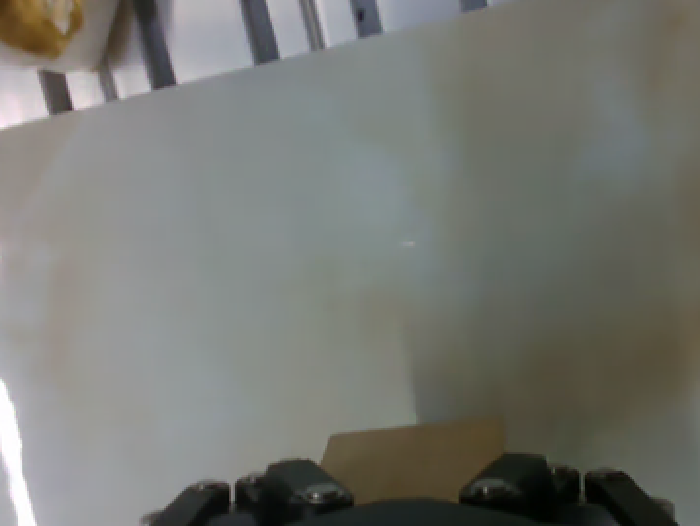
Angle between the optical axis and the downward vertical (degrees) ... 10
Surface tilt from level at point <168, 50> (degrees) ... 1
